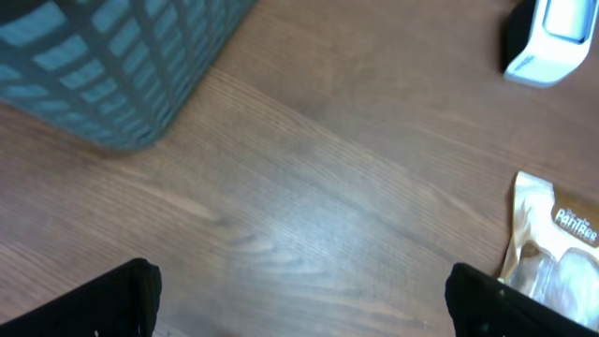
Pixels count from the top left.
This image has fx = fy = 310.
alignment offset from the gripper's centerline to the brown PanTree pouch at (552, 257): 30.9 cm right / 18.8 cm down.
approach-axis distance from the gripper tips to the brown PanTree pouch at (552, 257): 21.3 cm.
